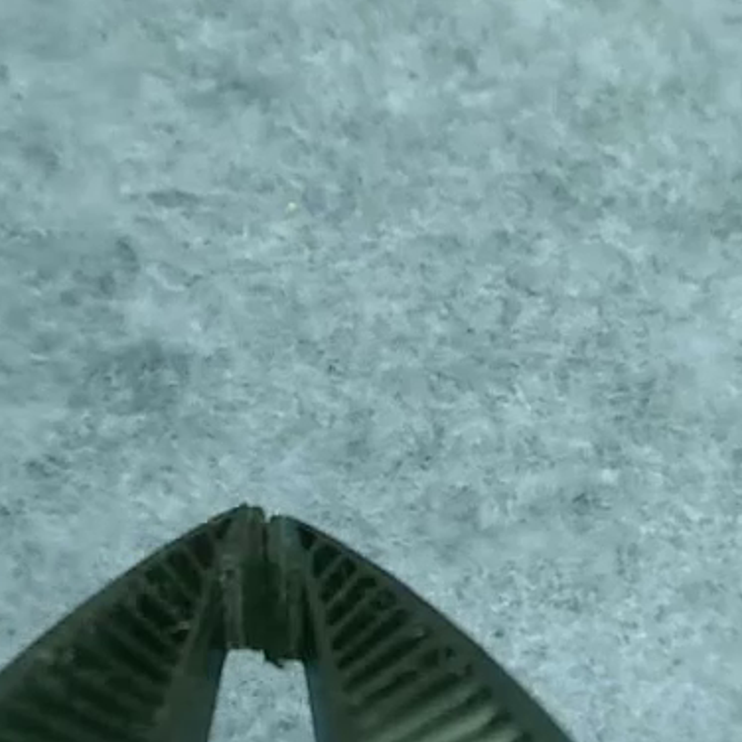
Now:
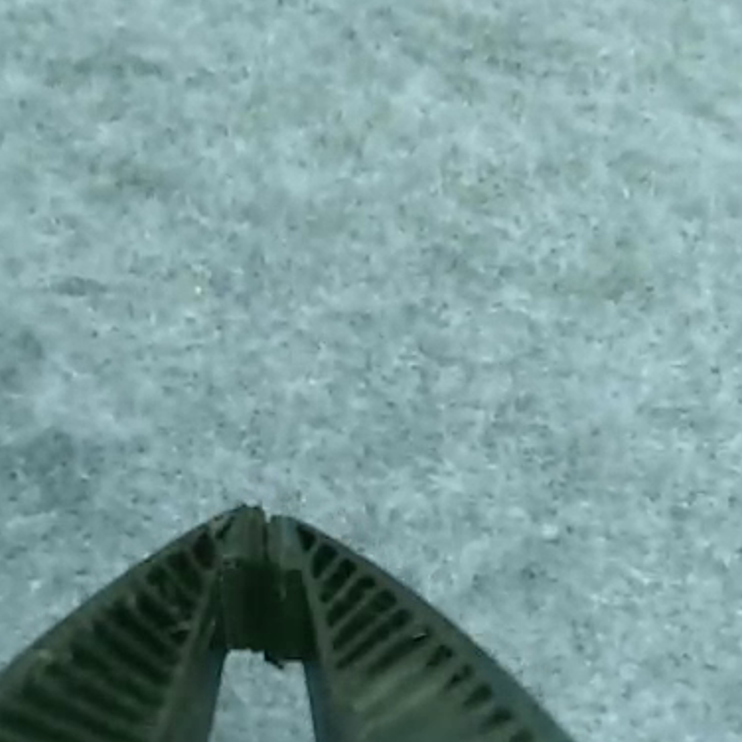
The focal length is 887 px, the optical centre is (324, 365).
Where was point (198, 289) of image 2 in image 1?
[291, 205]
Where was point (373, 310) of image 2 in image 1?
[465, 236]
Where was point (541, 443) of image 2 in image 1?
[615, 379]
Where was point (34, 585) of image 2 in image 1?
[125, 477]
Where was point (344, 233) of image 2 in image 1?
[444, 154]
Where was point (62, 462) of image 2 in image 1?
[151, 368]
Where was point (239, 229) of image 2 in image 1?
[338, 145]
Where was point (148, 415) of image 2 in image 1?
[234, 328]
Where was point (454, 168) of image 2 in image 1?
[572, 87]
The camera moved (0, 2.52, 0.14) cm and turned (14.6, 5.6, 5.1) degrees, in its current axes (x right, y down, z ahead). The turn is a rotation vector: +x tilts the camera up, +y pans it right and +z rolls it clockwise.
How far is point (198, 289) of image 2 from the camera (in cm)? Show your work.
Match in image 1: (291, 205)
Lens distortion: small
Without the rotation = (291, 205) rotated by (-14.6, -5.6, -5.1) degrees = (200, 440)
Parallax in y = 440 - 289 = 151 px
Pixels from centre = 440 - 365 = 75 px
Depth = (focal length · move down - pixels from centre · move ahead) / parallax = (887 · 2.52 - 75 · 0.14) / 151 = (2235.24 - 10.5) / 151 = 2224.74 / 151 = 14.7 cm
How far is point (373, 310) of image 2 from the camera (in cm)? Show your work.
Match in image 1: (465, 236)
Lens distortion: small
Without the rotation = (465, 236) rotated by (-14.6, -5.6, -5.1) degrees = (375, 455)
Parallax in y = 455 - 310 = 145 px
Pixels from centre = 455 - 365 = 90 px
Depth = (focal length · move down - pixels from centre · move ahead) / parallax = (887 · 2.52 - 90 · 0.14) / 145 = (2235.24 - 12.6) / 145 = 2222.64 / 145 = 15.3 cm
